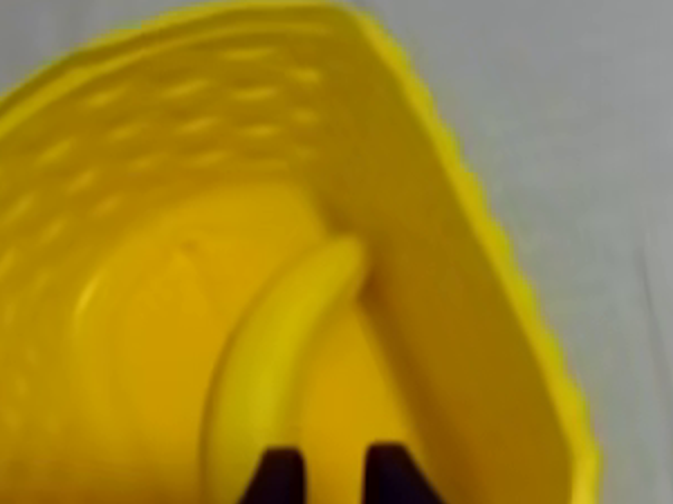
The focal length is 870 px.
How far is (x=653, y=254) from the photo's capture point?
351 millimetres

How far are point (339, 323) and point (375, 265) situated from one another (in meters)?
0.03

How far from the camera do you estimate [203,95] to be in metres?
0.31

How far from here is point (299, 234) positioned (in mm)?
362

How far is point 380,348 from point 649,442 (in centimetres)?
11.5

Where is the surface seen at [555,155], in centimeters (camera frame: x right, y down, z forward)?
(9.6, -4.3, 37.5)

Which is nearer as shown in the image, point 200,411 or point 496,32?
point 200,411

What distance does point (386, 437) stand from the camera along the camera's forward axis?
1.076 feet

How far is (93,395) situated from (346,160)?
0.464ft

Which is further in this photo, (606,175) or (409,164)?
(606,175)

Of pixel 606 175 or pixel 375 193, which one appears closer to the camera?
pixel 375 193

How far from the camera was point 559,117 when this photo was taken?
14.96 inches

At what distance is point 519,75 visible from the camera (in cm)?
39.0

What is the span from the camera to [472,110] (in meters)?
0.39

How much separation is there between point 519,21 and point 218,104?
0.16 m

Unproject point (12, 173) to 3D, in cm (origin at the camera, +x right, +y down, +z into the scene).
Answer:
(-11.5, -2.9, 29.4)

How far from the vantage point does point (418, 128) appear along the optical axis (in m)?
0.25
